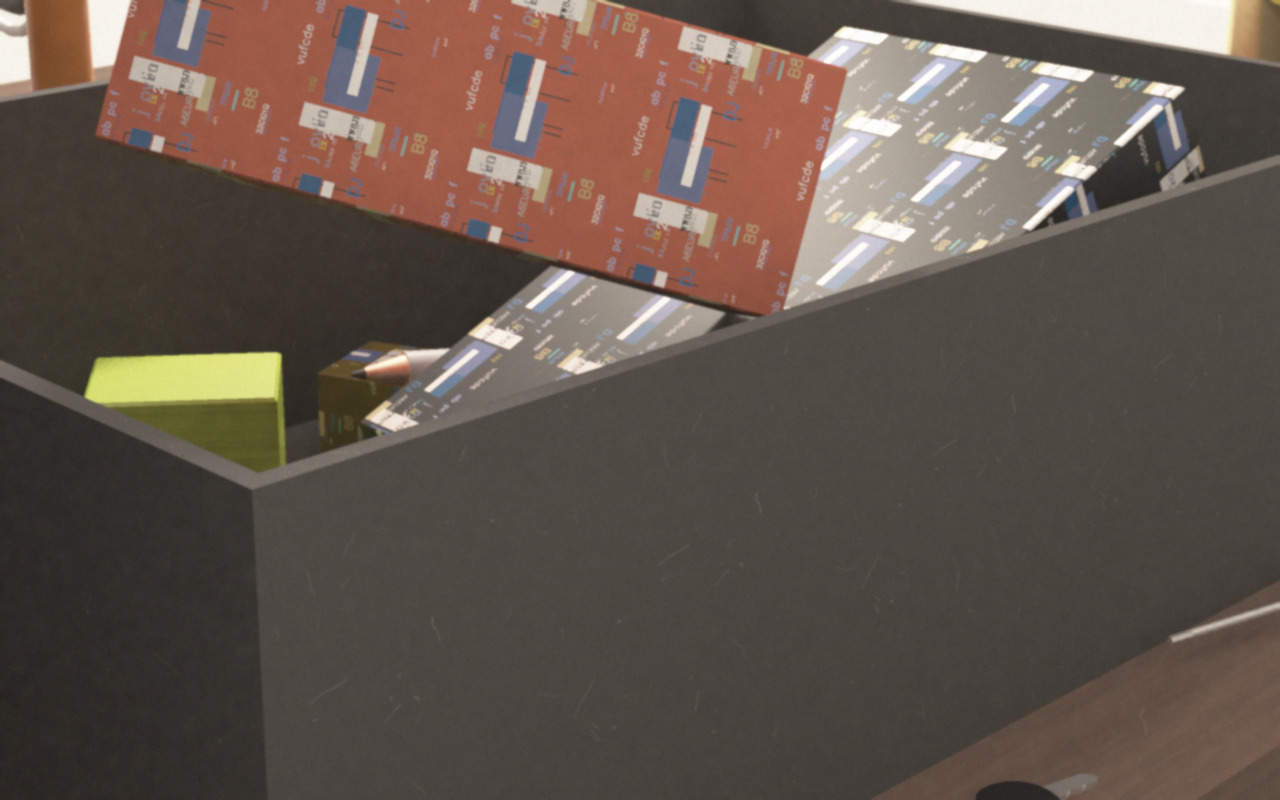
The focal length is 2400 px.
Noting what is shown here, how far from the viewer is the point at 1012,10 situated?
5767mm

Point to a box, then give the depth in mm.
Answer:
(499, 128), 733 mm

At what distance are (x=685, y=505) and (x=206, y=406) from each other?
28.4 cm

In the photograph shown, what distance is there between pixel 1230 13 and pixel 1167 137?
0.437 m

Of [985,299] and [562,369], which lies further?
[562,369]

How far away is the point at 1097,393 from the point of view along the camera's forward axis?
0.799 meters

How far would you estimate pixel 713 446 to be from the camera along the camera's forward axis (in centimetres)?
66.4

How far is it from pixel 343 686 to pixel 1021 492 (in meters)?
0.279

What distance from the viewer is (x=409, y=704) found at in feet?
1.983

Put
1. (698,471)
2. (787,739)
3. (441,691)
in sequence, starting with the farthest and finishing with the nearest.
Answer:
(787,739) → (698,471) → (441,691)

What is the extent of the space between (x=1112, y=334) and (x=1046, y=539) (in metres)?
0.071

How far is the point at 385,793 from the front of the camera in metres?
0.606

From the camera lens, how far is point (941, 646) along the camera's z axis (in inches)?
30.31

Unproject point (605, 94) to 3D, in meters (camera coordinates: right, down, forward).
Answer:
(-0.011, -0.093, 0.735)

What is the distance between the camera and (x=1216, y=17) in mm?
5702

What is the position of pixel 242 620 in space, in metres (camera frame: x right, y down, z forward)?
(-0.094, 0.052, 0.567)

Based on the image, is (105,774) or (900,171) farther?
(900,171)

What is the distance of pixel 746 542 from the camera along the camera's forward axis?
68.5cm
